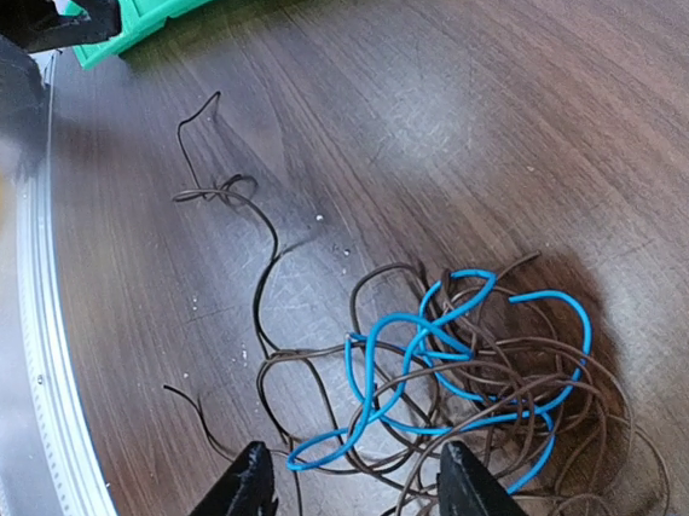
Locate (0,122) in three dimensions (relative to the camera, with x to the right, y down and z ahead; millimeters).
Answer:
(-531, -203, 452)

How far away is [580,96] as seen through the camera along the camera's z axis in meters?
0.128

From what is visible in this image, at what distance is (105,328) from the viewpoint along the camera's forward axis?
27.0 cm

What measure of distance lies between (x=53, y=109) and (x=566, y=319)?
655mm

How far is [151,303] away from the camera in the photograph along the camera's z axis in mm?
240

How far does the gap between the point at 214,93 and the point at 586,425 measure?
26.2 cm

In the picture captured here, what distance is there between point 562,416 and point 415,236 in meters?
0.086

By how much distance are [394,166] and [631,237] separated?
96mm

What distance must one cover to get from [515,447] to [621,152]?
0.110 meters

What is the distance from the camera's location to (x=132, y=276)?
25.8cm

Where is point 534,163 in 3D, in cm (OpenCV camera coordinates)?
(6.9, -3.4, 13.5)

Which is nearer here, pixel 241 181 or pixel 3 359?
pixel 241 181

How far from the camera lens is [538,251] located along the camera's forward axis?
0.130 meters

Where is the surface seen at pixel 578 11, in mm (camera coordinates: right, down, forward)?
(98, -102, 130)

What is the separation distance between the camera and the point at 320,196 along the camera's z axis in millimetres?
183

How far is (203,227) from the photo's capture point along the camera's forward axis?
0.729ft

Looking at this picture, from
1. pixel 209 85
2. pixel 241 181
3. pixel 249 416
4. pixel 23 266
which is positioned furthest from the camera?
pixel 23 266

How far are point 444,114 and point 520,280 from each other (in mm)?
74

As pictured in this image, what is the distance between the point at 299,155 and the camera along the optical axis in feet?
0.635

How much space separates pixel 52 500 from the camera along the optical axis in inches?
12.18

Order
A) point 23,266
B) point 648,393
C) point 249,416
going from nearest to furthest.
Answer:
point 648,393 → point 249,416 → point 23,266

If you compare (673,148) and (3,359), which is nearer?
(673,148)
